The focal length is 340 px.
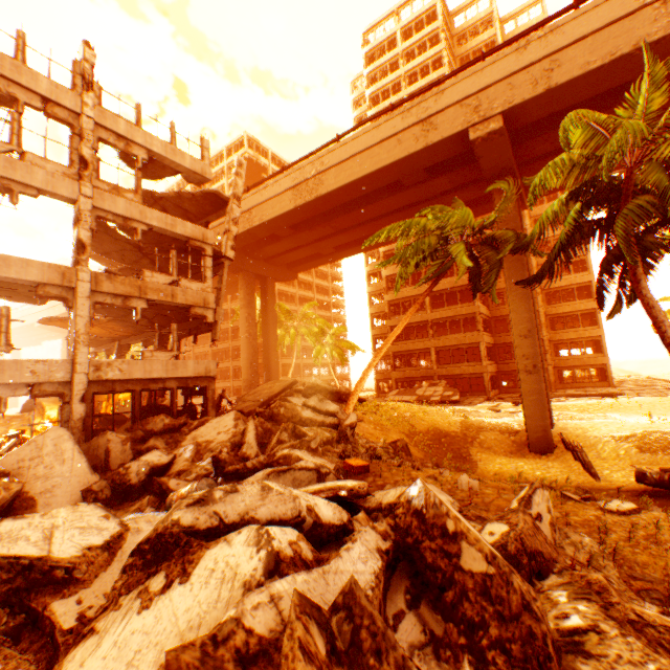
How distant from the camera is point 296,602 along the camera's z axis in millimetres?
1572

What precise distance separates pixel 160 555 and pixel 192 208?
1819 cm

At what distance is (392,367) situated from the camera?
1513 inches

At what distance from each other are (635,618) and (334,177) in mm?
24212

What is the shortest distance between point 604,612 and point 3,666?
4.65 meters

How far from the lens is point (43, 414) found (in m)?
19.3

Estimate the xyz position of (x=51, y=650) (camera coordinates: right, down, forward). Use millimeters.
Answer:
(-2417, 2694, 2859)

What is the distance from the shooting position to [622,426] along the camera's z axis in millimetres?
18547

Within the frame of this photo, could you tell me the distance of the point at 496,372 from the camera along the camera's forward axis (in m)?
36.7

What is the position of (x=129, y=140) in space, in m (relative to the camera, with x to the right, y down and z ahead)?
(-8.00, -7.55, 13.02)

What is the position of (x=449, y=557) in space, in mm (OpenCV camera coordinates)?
(924, 1792, 2699)

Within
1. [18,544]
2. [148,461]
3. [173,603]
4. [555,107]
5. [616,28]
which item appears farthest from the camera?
[555,107]

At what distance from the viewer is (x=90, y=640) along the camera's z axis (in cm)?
247

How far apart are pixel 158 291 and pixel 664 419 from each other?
25734mm

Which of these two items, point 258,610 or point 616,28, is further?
point 616,28

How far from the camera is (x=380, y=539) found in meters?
2.97

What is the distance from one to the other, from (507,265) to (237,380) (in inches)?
1601

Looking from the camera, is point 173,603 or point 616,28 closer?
point 173,603

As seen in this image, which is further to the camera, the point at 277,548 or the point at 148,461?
the point at 148,461

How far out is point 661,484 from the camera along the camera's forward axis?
11.0m

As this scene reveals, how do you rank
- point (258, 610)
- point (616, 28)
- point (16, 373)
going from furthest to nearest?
point (616, 28), point (16, 373), point (258, 610)

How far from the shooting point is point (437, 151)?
19734 mm

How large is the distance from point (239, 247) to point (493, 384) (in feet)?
95.5
